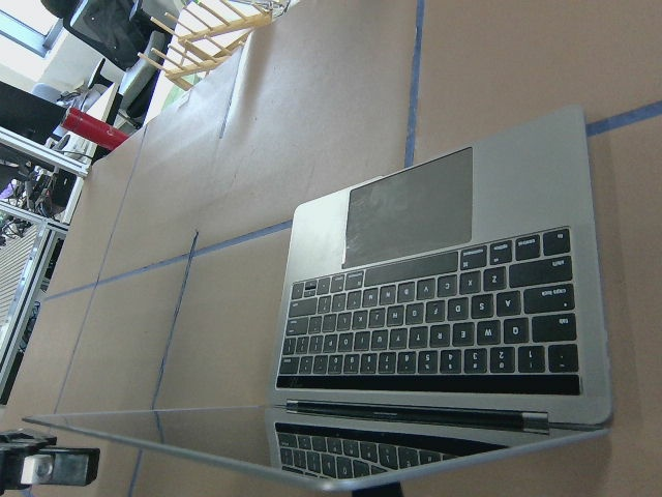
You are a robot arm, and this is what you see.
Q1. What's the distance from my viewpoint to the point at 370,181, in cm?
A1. approximately 46.7 cm

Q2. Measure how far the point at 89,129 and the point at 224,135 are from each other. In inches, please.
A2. approximately 30.2 in

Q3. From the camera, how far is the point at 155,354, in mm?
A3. approximately 691 mm

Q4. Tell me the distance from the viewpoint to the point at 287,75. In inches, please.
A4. approximately 27.7 in

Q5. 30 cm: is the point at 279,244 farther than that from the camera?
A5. yes

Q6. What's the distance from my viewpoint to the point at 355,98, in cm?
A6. approximately 55.1 cm

